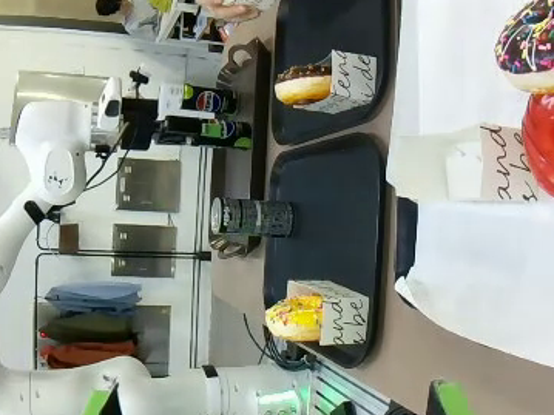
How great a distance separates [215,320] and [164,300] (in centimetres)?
45.7

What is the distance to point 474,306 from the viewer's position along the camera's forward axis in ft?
1.340

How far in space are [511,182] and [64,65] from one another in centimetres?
459.0

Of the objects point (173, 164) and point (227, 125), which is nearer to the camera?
point (227, 125)

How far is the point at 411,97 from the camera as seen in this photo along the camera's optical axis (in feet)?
1.619

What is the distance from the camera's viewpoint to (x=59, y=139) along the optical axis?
34.10 inches

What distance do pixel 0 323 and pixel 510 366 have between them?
4502 millimetres

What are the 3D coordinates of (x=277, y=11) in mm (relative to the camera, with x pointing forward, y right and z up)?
(906, 1, 331)

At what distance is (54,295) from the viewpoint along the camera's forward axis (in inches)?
167.37

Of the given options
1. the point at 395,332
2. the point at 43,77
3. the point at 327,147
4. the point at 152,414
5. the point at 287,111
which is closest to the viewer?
the point at 395,332

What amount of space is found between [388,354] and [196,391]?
617mm

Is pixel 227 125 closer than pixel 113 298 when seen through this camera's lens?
Yes

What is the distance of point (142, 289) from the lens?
4.473 metres

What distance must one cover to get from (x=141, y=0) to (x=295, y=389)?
3423 mm

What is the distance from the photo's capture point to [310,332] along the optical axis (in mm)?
586

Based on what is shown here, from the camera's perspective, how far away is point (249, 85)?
41.06 inches

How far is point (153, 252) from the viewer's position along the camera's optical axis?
450.9cm

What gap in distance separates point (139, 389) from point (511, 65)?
0.901m

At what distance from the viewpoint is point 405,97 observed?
1.629ft

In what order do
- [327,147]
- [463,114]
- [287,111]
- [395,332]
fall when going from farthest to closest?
[287,111] → [327,147] → [395,332] → [463,114]

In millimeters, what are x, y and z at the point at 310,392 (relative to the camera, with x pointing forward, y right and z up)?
(1050, 68, -361)

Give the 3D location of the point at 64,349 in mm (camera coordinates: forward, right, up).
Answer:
(4238, -1739, -1150)

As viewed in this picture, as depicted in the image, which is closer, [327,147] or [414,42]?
[414,42]
